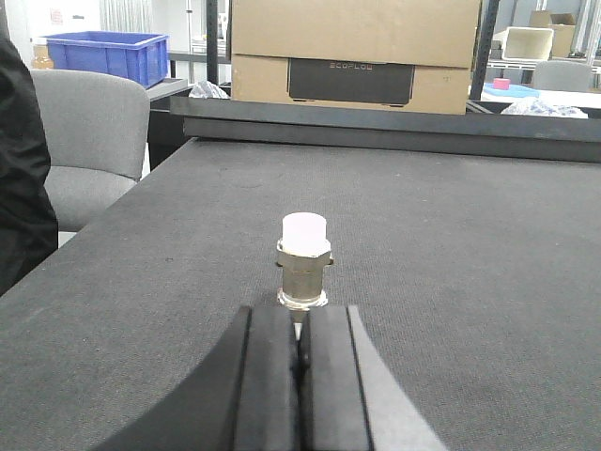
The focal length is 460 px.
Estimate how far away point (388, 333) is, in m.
0.37
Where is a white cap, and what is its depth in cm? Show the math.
Position in the image: (303, 229)
Endpoints: (283, 234), (325, 234)
Size in pixels = 325 − 283 = 42 px
True size ≈ 3.0 cm
Distance from the camera = focal length × true size ÷ size in pixels = 460 × 3.0 ÷ 42 = 32.9 cm
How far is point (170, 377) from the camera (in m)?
0.31
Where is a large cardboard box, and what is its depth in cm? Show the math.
Position in the image: (355, 54)
Endpoints: (233, 56), (471, 56)
Size in pixels = 471 − 233 = 238 px
True size ≈ 44.9 cm
Distance from the camera = focal length × true size ÷ size in pixels = 460 × 44.9 ÷ 238 = 86.8 cm
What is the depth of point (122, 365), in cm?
31.9
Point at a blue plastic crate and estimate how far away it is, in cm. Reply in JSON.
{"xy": [136, 56], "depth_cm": 145.4}
